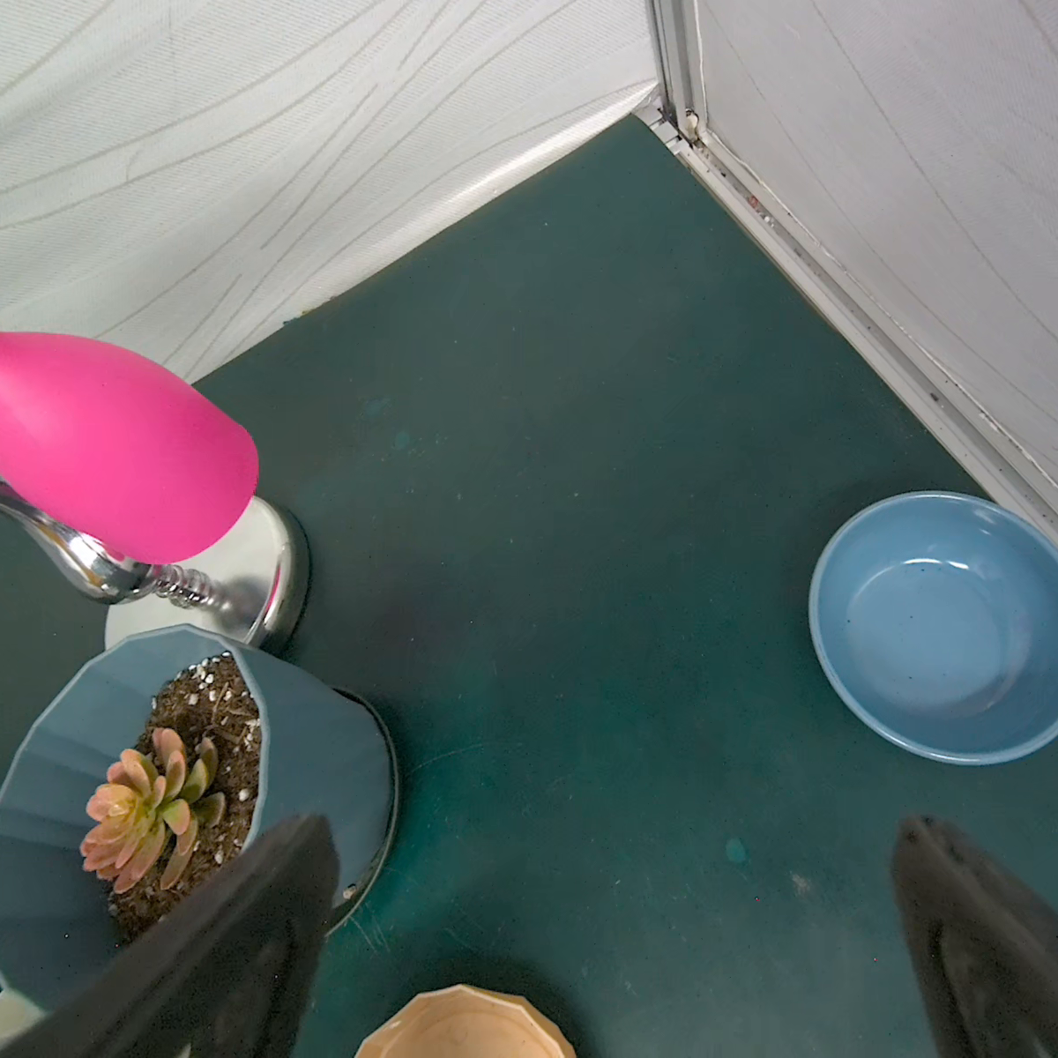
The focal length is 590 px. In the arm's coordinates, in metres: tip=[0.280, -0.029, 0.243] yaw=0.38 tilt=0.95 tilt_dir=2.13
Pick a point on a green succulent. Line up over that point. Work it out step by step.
Green succulent: pixel (150, 802)
Spot straight below the gripper: (710, 850)
Error right in the picture ≈ -0.238 m
Error up in the picture ≈ 0.015 m
Picture right, in the arm's axes = (cos(yaw), sin(yaw)) = (cos(0.38), sin(0.38)) = (0.929, 0.371)
Picture up, in the arm's axes = (-sin(yaw), cos(yaw)) = (-0.371, 0.929)
Move = error right * picture right + error up * picture up = -0.238 * (0.929, 0.371) + 0.015 * (-0.371, 0.929) = (-0.227, -0.074) m
Target = tip + move = (0.280, -0.029) + (-0.227, -0.074) = (0.053, -0.103) m
Length of the move = sqrt((-0.227)^2 + (-0.074)^2) = 0.239 m
Lined up before the move (within 0.02 m)? 0.239 >= 0.02, so no
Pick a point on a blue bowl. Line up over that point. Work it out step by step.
Blue bowl: pixel (955, 637)
Spot straight below the gripper: (710, 850)
Error right in the picture ≈ 0.132 m
Error up in the picture ≈ 0.094 m
Picture right, in the arm's axes = (cos(yaw), sin(yaw)) = (cos(0.38), sin(0.38)) = (0.929, 0.371)
Picture up, in the arm's axes = (-sin(yaw), cos(yaw)) = (-0.371, 0.929)
Move = error right * picture right + error up * picture up = 0.132 * (0.929, 0.371) + 0.094 * (-0.371, 0.929) = (0.088, 0.136) m
Target = tip + move = (0.280, -0.029) + (0.088, 0.136) = (0.368, 0.107) m
Length of the move = sqrt(0.088^2 + 0.136^2) = 0.162 m
Lined up before the move (within 0.02 m)? 0.162 >= 0.02, so no
